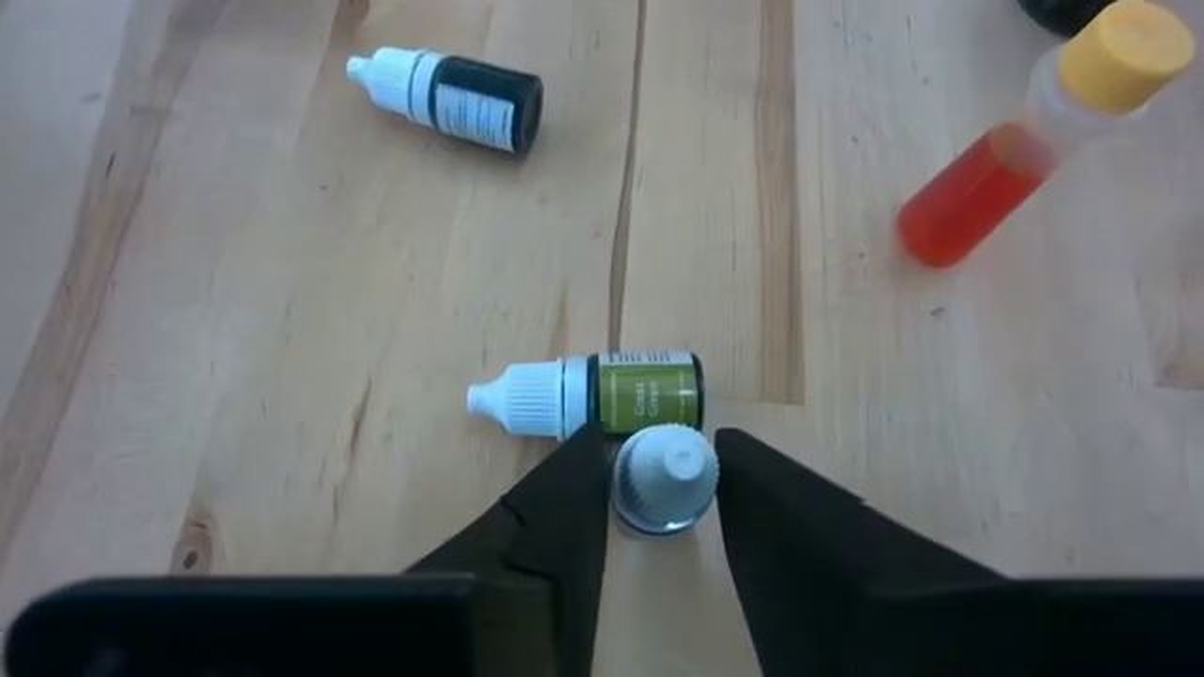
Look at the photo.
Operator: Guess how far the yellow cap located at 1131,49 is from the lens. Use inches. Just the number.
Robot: 3.8
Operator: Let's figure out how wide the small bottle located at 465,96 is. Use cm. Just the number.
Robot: 1.7
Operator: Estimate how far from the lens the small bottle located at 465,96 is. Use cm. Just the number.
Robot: 14.3
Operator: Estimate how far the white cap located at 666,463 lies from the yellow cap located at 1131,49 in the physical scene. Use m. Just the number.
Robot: 0.099
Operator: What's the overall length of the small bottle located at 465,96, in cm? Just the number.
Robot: 5.0
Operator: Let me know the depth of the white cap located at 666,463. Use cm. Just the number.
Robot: 9.1
